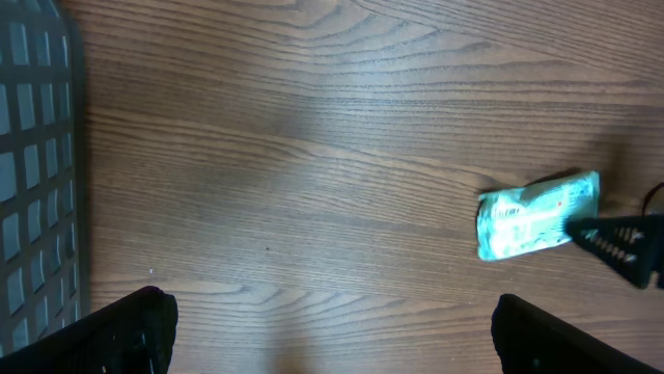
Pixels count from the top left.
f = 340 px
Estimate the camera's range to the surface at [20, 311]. approximately 8.2 in
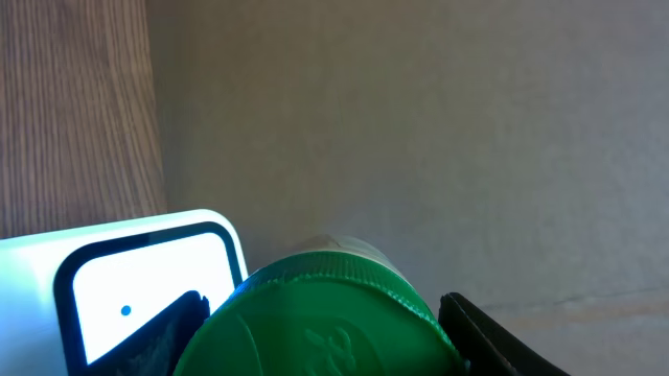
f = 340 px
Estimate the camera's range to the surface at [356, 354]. approximately 2.6 in
